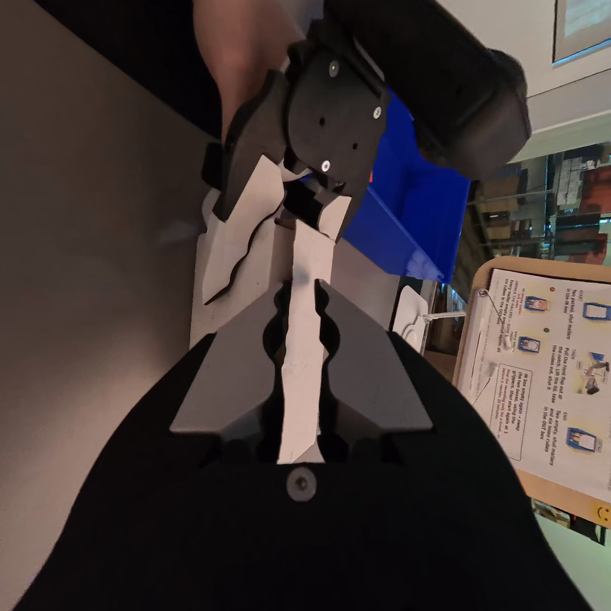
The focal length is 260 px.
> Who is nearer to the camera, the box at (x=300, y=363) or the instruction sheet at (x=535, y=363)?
The box.
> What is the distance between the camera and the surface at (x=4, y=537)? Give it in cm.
15.3 centimeters.
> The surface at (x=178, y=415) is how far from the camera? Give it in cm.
6.7 centimeters.
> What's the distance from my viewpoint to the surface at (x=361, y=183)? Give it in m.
0.183 meters.
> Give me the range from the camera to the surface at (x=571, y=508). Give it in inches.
13.1 inches.
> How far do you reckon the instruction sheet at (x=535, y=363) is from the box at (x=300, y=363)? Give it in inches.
15.9 inches.
